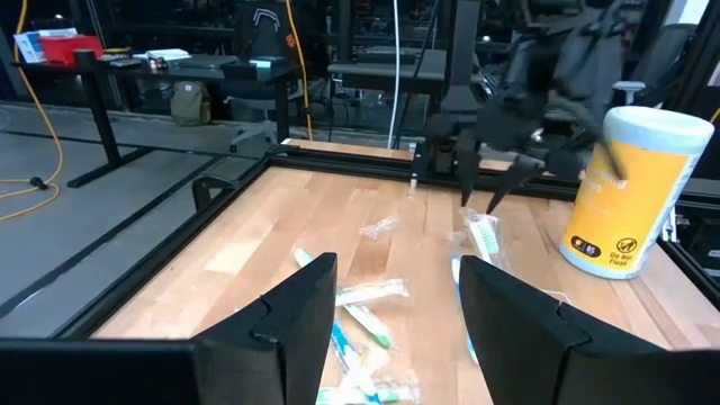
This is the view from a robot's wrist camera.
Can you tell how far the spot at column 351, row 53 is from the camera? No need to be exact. 115 centimeters
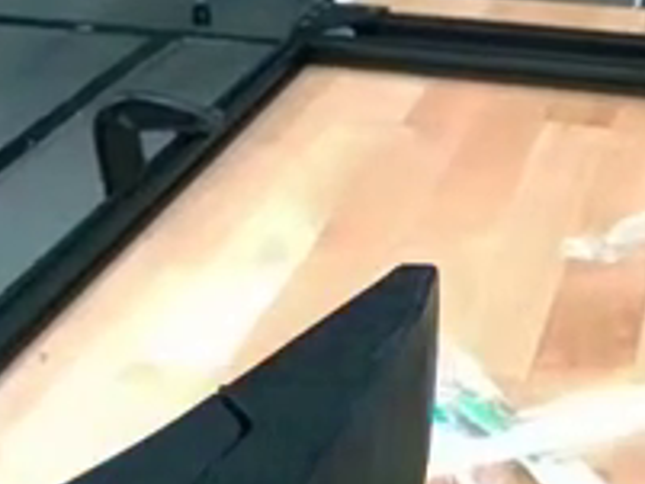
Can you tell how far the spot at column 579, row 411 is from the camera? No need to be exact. 46 centimeters
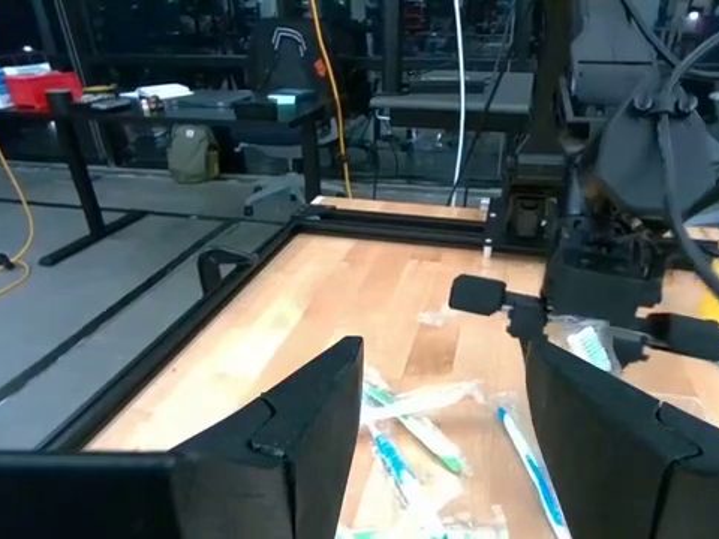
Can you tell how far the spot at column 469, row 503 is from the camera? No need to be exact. 36 centimeters
